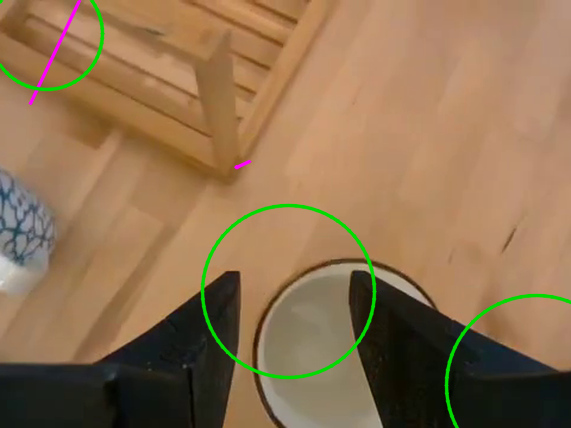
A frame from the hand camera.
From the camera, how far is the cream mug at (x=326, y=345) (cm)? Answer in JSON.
{"value_cm": 29.6}
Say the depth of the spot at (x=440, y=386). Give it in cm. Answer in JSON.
{"value_cm": 6.3}
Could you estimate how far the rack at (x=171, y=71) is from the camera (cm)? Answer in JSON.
{"value_cm": 32.7}
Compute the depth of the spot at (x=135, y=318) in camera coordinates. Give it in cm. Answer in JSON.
{"value_cm": 28.5}
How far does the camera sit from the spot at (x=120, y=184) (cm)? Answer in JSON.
{"value_cm": 30.5}
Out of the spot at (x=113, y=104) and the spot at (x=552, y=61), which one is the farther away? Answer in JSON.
{"value": "spot at (x=552, y=61)"}
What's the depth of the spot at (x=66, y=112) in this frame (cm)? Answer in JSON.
{"value_cm": 31.3}
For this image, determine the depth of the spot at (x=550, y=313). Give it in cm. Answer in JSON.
{"value_cm": 31.7}
